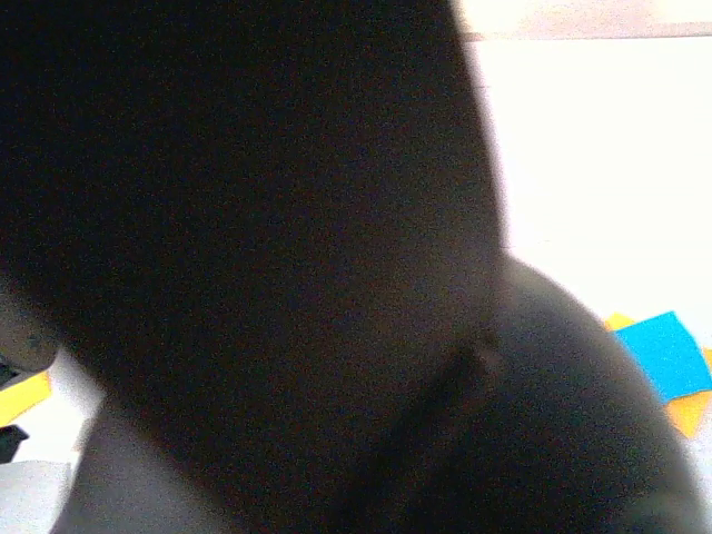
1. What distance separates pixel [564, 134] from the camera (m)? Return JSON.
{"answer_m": 0.336}
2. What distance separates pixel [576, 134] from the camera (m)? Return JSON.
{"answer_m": 0.333}
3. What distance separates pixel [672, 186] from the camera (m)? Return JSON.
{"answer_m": 0.288}
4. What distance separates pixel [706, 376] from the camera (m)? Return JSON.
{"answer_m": 0.224}
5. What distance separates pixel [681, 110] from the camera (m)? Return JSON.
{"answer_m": 0.318}
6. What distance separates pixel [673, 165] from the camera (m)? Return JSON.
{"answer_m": 0.296}
